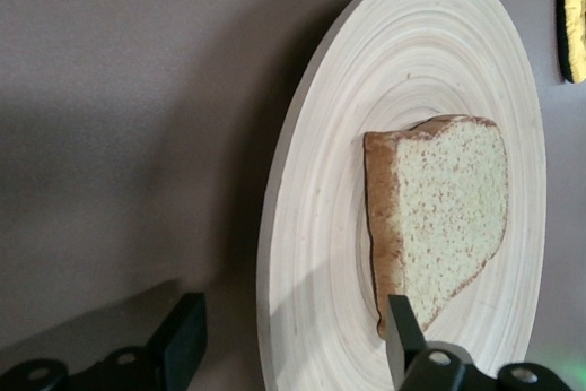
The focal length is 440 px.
the plate seen at (x=425, y=45) vertical displacement from fingertip boresight, wrist camera: 0.12 meters up
measured depth of the plate seen at (x=425, y=45): 0.25 meters
shift to point the gripper at the bread seen at (x=437, y=175): 0.08 meters right, then 0.05 meters up
